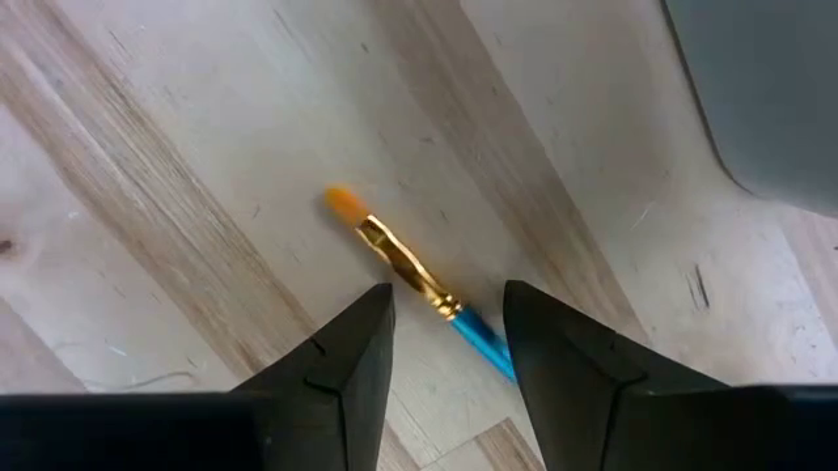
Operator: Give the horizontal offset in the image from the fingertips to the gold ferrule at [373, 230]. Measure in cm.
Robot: It comes to 2.1 cm left.
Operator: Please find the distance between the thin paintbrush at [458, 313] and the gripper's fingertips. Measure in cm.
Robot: 0.3 cm in a straight line.
